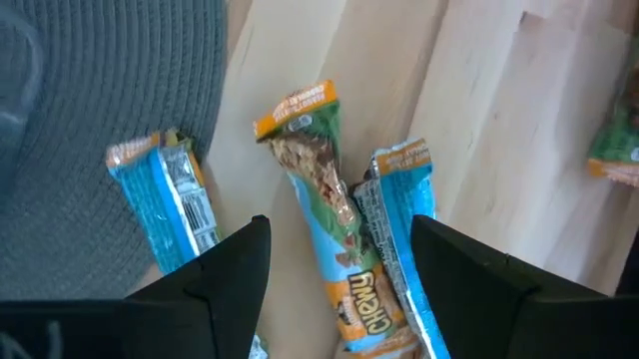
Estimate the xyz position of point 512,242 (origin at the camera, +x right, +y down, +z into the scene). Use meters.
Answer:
(0.100, 0.034, 0.166)

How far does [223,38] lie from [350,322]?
0.484ft

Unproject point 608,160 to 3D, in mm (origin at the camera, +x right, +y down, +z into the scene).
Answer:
(140, -8, 155)

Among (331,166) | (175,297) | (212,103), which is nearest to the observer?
(175,297)

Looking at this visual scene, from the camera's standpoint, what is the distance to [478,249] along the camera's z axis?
0.261 feet

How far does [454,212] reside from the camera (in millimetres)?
165

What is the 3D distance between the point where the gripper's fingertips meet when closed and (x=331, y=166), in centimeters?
3.6

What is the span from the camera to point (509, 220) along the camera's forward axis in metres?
0.17

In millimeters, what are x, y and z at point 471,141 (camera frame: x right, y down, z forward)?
(79, -18, 165)

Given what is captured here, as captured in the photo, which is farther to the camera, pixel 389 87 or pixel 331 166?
pixel 389 87

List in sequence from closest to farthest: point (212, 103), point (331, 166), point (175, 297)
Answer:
1. point (175, 297)
2. point (331, 166)
3. point (212, 103)

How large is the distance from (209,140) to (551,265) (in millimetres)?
186

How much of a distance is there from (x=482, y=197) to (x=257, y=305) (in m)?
0.13

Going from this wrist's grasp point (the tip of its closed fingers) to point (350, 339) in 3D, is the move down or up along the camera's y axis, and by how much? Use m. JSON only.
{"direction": "down", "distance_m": 0.057}

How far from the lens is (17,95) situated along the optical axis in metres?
0.15

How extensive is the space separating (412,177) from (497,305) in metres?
0.08

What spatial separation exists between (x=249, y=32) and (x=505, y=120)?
13.7 centimetres

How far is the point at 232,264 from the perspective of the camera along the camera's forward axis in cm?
7.0

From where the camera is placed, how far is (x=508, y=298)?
0.06m

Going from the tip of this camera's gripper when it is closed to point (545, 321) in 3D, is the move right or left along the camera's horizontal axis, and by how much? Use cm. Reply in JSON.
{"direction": "right", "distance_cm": 2.8}

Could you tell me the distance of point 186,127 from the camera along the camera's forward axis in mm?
158

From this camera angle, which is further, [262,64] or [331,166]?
[262,64]

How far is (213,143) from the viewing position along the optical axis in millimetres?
160

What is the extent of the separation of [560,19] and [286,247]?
184mm

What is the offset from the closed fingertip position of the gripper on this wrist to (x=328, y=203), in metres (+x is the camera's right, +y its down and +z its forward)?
(-0.006, -0.007, 0.028)

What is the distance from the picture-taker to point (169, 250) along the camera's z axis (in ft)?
0.45

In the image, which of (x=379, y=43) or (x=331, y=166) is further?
(x=379, y=43)
